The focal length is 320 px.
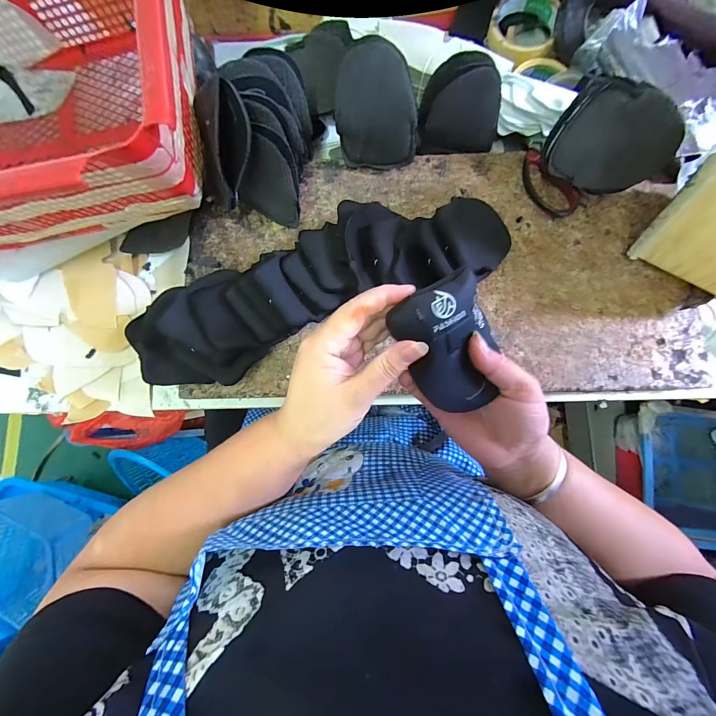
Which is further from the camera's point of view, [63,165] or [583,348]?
[583,348]

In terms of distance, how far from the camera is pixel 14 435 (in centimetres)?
117.5

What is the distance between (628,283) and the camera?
0.372m

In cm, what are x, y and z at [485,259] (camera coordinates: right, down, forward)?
(13.3, -10.2, 33.6)

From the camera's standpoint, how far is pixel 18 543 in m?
1.000

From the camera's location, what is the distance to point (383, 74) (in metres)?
0.331

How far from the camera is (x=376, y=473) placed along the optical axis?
287mm

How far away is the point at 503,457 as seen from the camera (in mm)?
253

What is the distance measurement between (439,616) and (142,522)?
225 mm

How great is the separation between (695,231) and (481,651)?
39.6 centimetres

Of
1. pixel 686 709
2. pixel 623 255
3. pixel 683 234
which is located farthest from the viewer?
pixel 623 255

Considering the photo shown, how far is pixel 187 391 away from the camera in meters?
0.368

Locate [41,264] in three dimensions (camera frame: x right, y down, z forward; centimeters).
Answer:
(-38.0, -11.3, 38.9)

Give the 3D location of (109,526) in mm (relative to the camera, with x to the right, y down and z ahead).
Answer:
(-196, 133, 256)

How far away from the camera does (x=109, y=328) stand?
0.394m

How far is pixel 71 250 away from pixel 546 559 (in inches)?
21.91

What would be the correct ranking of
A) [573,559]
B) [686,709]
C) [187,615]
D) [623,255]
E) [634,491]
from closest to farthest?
[686,709], [187,615], [573,559], [623,255], [634,491]

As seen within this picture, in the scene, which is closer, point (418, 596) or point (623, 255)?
point (418, 596)

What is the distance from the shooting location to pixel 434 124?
38.0 cm

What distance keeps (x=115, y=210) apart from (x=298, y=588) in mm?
341

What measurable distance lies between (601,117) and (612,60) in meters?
0.101

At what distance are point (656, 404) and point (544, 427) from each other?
2.303 feet

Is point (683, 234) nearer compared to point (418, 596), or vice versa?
point (418, 596)
